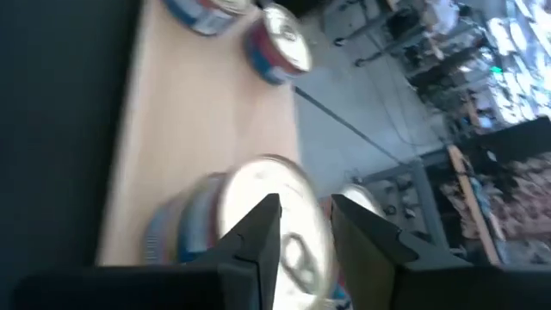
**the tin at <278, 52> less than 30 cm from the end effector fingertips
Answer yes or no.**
yes

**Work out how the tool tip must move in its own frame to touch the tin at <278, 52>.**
1.0 cm to the left, 5.4 cm up and 22.5 cm forward

